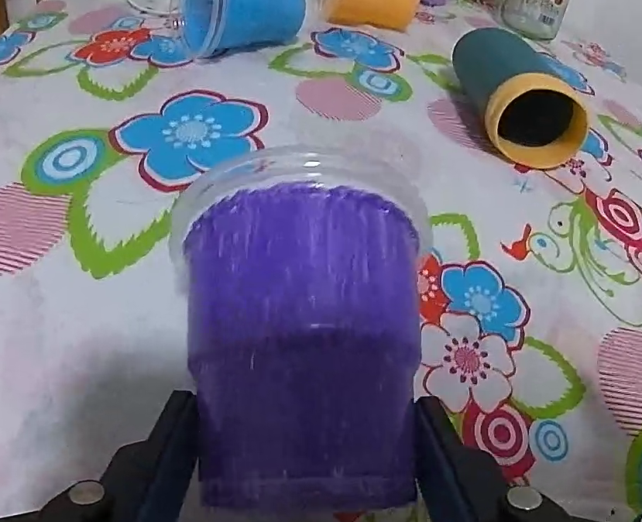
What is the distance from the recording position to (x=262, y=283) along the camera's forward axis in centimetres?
10.2

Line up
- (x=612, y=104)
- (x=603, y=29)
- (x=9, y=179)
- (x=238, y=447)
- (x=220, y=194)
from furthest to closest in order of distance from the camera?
(x=603, y=29)
(x=612, y=104)
(x=9, y=179)
(x=220, y=194)
(x=238, y=447)

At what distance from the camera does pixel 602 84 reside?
43.2 cm

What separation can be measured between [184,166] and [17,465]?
0.156 metres

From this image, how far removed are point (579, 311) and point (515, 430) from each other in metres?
0.076

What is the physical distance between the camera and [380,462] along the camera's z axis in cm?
9.3

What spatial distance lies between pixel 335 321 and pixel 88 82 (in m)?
0.270

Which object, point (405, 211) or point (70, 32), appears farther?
point (70, 32)

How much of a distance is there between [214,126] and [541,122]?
0.212 m

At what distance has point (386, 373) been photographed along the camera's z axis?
100 mm

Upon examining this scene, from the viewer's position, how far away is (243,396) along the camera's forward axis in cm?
9.6

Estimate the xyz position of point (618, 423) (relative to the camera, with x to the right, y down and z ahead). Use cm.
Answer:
(12.3, 6.5, 15.9)

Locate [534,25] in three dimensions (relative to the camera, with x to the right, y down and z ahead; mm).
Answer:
(252, -276, 470)

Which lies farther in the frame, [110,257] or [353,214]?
[110,257]

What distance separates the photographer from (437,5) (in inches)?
19.50

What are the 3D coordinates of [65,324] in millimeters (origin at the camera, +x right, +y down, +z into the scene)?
(-94, 23, 156)

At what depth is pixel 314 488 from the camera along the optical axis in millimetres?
87

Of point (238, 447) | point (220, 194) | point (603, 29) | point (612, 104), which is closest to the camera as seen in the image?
point (238, 447)

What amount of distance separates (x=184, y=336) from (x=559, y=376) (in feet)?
0.479

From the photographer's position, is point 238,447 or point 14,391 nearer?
point 238,447

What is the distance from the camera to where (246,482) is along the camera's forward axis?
89 millimetres

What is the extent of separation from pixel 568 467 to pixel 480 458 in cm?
8.8

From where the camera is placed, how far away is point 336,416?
0.093 metres
